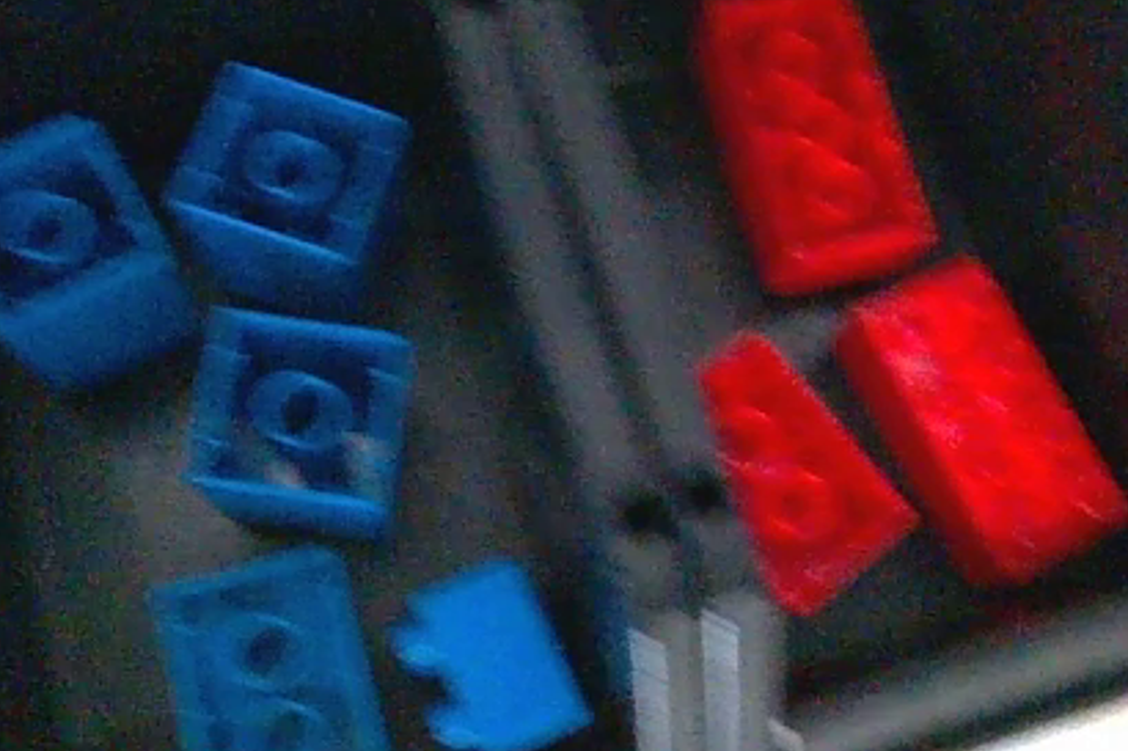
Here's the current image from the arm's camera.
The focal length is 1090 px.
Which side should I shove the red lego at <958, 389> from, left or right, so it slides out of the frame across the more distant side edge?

right

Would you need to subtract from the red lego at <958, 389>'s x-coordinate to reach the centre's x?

yes

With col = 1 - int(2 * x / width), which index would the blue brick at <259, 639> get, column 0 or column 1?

column 1

